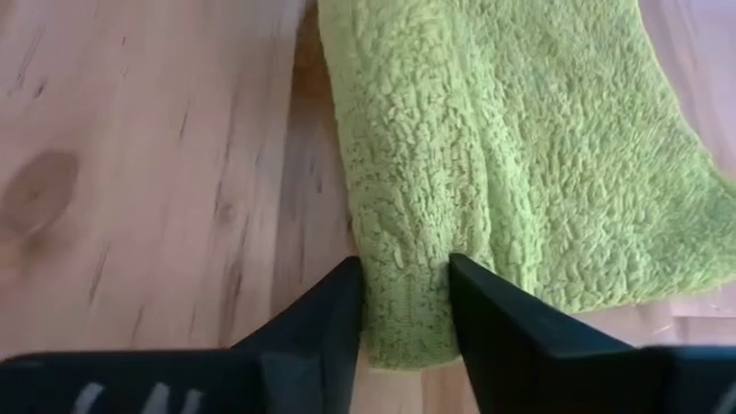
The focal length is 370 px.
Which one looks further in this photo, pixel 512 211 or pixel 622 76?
pixel 622 76

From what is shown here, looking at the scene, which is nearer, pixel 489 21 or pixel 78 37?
pixel 78 37

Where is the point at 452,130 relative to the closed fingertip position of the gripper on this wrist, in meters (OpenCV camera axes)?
(0.013, -0.041, 0.000)

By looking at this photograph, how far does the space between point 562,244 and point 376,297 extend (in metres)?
0.06

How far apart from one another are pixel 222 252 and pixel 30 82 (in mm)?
68

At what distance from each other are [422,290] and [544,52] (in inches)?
3.64

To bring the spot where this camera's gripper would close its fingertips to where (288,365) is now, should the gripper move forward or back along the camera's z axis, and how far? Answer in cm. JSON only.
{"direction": "back", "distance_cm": 6.7}

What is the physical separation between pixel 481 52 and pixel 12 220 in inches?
5.44

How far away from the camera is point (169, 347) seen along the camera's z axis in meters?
0.09

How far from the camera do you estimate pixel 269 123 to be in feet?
0.35

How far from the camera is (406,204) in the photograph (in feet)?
0.33

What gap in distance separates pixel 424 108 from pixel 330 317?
0.07 metres

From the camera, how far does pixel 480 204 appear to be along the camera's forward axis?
105 mm

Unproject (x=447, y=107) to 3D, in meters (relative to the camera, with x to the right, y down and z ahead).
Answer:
(0.022, -0.030, 0.111)

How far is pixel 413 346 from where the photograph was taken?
0.302 feet

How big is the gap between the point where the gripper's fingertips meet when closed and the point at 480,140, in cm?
4.5

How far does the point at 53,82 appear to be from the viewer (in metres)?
0.10

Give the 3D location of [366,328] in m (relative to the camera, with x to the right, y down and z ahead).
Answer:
(-0.002, 0.030, 0.095)

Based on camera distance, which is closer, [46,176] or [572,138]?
[46,176]

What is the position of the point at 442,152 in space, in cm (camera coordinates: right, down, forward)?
(2.0, -1.6, 10.7)

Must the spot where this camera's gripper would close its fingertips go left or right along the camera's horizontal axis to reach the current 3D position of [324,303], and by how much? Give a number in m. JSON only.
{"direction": "left", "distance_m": 0.020}

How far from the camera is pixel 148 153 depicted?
98 mm

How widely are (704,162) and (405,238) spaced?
11.1 cm

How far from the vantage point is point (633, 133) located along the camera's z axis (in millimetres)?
124

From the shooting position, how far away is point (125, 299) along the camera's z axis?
0.09 meters
